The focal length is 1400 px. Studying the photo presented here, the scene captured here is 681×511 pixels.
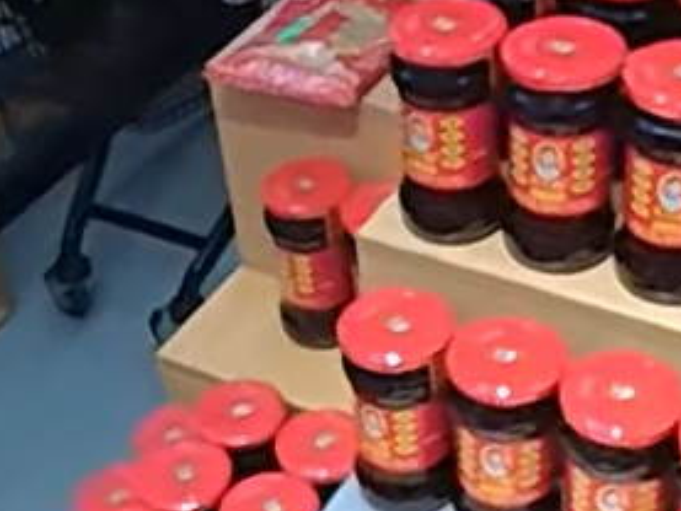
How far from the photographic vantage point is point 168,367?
3.627 ft

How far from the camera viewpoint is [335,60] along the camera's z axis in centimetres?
103.4

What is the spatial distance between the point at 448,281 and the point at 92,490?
34.3cm

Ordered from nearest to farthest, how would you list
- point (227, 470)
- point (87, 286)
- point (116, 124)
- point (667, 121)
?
point (667, 121) < point (227, 470) < point (87, 286) < point (116, 124)

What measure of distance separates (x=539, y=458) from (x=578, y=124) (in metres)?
0.190

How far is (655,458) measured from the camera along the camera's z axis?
0.746 m

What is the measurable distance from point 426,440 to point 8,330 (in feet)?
6.185

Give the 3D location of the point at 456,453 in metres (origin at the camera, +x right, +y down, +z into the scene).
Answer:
(0.067, 0.115, 0.812)

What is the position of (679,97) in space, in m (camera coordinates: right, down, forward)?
(0.175, -0.082, 0.722)

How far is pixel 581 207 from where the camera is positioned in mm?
791

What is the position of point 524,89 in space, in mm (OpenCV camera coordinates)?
(100, -90, 761)

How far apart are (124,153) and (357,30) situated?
192.6 centimetres

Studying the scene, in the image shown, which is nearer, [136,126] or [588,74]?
[588,74]

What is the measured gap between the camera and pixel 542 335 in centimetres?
78.1

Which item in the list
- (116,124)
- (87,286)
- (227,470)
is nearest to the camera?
(227,470)

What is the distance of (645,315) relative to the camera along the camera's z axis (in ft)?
2.636

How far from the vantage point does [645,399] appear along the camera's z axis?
746 mm

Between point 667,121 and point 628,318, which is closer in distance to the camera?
point 667,121

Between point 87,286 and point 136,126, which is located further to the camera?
point 136,126

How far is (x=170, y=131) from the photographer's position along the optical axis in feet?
9.484

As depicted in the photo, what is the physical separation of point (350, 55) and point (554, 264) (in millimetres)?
285

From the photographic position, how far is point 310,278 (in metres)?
1.046

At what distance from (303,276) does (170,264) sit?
151.9cm
